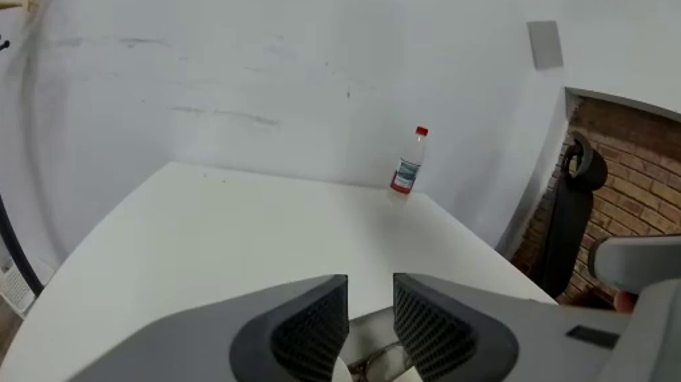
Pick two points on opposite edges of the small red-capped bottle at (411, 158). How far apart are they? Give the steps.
Real span ~ 19.3 cm
Opposite edges: (398, 192), (423, 129)
Span in pixels = sqrt((423 - 398)**2 + (192 - 129)**2) = 68 px
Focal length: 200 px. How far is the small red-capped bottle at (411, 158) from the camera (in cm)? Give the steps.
Distance from the camera = focal length * real span / span in pixels = 200 * 19.3 / 68 = 56.8 cm
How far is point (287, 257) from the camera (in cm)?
27.8
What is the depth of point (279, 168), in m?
0.523
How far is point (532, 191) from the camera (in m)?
0.840
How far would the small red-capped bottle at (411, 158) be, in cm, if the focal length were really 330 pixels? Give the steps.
Distance from the camera = focal length * real span / span in pixels = 330 * 19.3 / 68 = 93.7 cm
